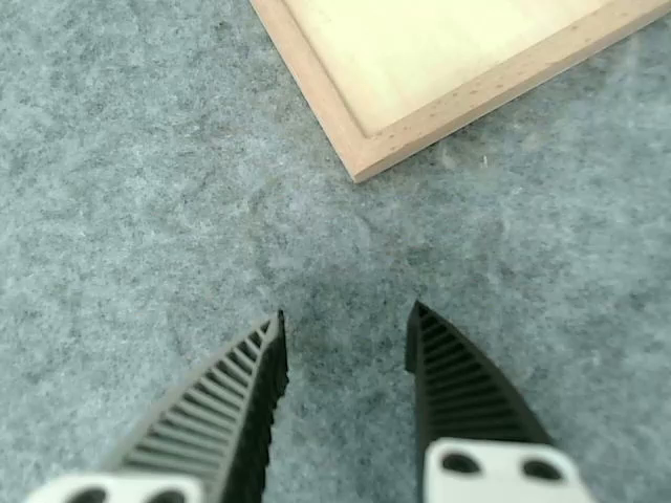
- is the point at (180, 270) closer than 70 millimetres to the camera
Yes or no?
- No.
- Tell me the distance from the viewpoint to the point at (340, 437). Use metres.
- 0.127 metres.
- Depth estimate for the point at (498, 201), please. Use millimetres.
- 134 millimetres.
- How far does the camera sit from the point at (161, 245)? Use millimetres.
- 150 millimetres.
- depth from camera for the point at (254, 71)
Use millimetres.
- 159 millimetres.
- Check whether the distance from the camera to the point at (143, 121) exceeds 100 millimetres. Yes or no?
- Yes.
